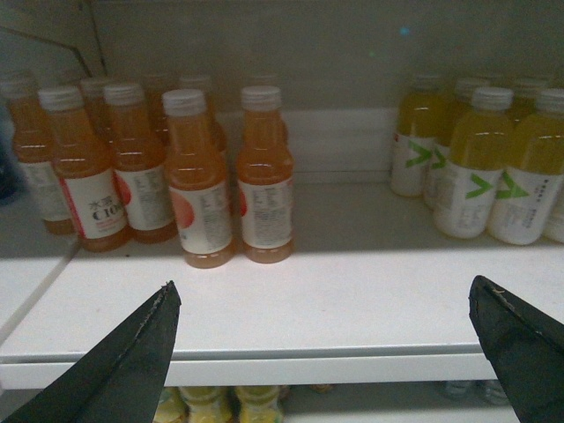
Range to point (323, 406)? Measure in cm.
56.0

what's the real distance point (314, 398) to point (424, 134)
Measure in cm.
44.1

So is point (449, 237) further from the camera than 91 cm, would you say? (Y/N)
N

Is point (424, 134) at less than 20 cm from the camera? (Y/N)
N

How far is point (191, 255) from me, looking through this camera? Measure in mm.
410

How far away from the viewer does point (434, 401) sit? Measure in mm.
565

